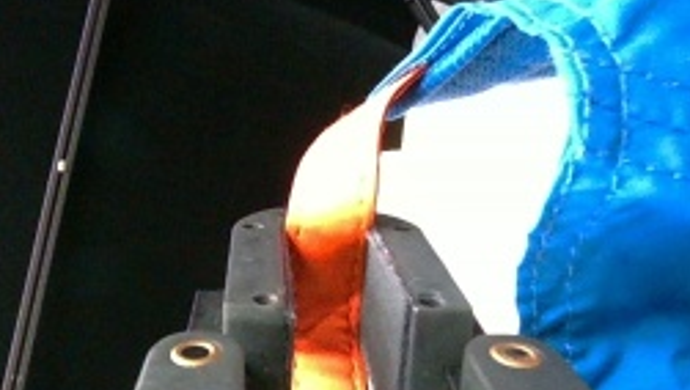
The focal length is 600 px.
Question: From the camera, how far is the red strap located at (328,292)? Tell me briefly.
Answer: It's 0.12 m away.

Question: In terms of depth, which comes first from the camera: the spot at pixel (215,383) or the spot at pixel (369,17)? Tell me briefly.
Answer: Should be the spot at pixel (215,383).

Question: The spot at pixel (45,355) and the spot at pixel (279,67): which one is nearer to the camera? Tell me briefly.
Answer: The spot at pixel (45,355) is nearer the lens.

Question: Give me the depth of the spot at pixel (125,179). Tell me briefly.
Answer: About 1.26 m.

